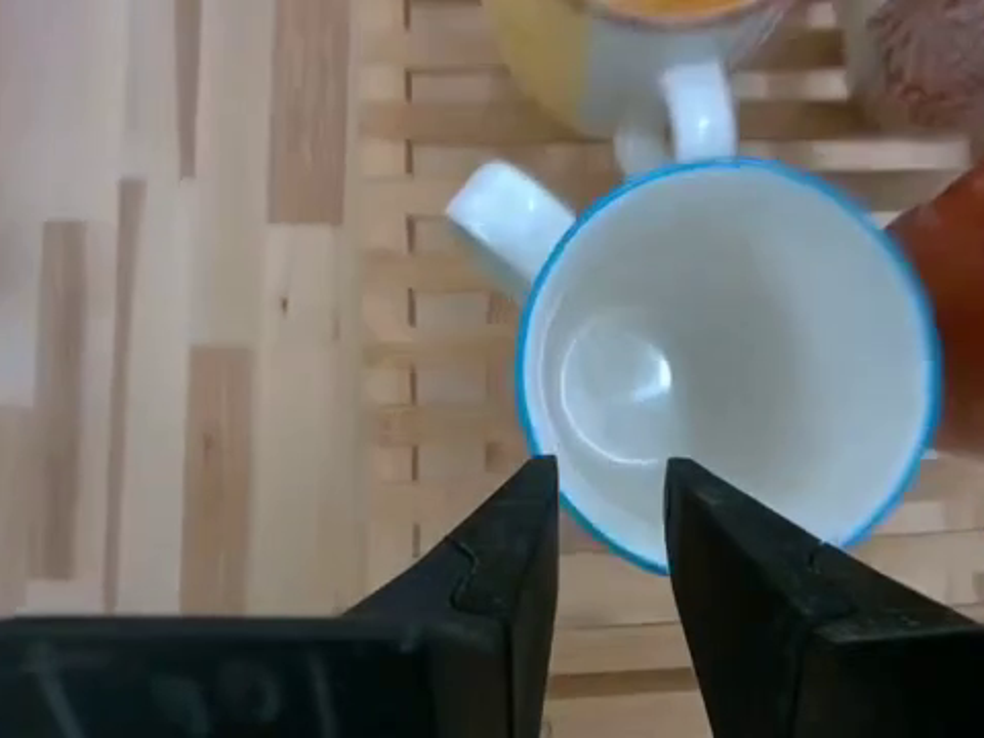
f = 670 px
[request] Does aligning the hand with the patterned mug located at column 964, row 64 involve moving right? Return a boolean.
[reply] True
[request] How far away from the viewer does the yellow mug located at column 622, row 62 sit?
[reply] ~152 mm.
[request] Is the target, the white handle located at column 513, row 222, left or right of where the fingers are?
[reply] Left.
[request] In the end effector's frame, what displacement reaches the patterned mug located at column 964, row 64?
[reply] Right by 106 mm, up by 72 mm, forward by 109 mm.
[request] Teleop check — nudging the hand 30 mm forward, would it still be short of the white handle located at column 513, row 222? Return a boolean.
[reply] True
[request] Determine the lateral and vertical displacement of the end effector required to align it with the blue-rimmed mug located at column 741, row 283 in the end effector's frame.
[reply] Right by 35 mm, up by 19 mm.
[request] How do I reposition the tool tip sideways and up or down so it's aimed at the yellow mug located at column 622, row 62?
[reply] Right by 5 mm, up by 69 mm.
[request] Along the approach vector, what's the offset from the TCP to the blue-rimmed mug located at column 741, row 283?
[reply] ~64 mm.
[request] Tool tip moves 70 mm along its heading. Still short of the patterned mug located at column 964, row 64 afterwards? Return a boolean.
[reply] True
